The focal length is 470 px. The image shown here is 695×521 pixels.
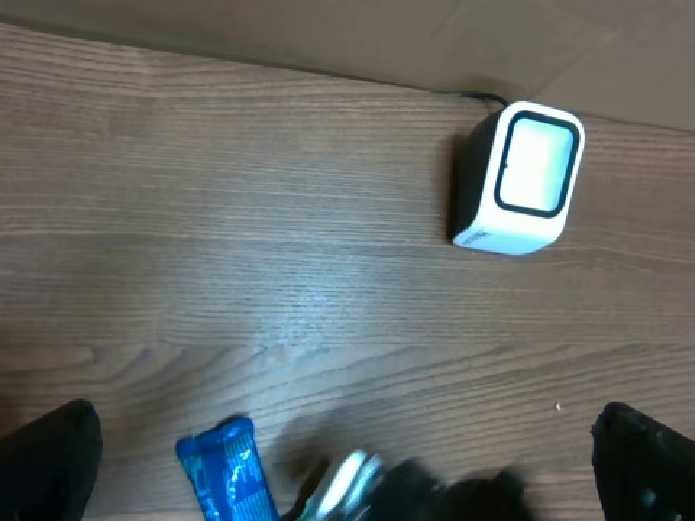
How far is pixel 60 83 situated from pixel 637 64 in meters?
0.516

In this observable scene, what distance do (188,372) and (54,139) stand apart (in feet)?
0.710

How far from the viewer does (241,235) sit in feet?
1.324

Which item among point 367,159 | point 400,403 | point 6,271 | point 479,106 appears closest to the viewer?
point 6,271

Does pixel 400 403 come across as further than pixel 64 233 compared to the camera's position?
Yes

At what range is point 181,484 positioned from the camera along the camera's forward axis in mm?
360

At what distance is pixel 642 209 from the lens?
0.541 m

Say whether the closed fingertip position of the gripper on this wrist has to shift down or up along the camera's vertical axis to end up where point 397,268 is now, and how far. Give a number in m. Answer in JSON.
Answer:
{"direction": "up", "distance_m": 0.027}

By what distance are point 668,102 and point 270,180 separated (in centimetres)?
44.2

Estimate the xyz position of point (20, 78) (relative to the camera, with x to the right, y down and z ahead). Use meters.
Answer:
(-0.263, -0.146, 0.372)

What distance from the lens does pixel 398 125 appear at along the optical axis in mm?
466

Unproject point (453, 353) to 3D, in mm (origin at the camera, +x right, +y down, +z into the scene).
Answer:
(100, 88, 444)

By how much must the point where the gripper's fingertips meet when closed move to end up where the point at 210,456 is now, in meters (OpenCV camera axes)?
(-0.102, 0.115, 0.260)

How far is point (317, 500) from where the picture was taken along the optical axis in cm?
38.4

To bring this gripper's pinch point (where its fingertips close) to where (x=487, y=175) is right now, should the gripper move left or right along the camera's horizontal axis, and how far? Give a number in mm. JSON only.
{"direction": "right", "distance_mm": 120}

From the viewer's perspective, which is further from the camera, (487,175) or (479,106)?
(479,106)

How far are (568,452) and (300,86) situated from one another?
44.1 cm

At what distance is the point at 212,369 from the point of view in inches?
14.95

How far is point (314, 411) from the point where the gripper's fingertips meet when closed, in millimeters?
318

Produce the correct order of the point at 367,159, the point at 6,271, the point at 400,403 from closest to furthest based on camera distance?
the point at 6,271 → the point at 400,403 → the point at 367,159

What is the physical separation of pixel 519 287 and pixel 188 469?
345mm

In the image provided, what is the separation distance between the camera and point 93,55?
392 mm

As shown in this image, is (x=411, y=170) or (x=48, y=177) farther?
(x=411, y=170)

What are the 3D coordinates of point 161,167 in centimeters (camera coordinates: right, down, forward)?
(-15.7, -7.9, 39.4)

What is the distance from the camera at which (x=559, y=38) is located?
40.7 centimetres

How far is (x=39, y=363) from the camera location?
34.5 centimetres

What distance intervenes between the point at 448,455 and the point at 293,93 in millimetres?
362
